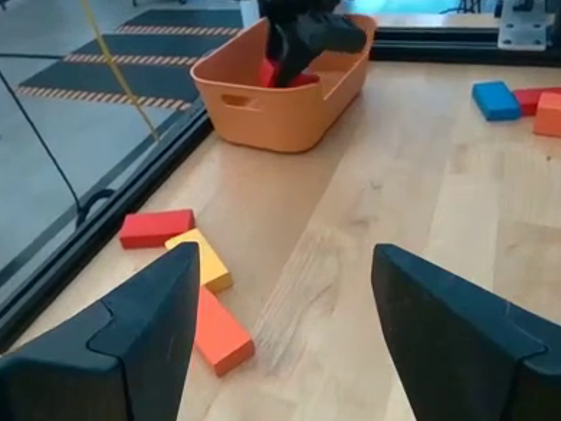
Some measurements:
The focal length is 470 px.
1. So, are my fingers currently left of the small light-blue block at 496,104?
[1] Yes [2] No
[1] Yes
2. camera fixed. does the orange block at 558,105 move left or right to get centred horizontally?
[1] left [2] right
[1] left
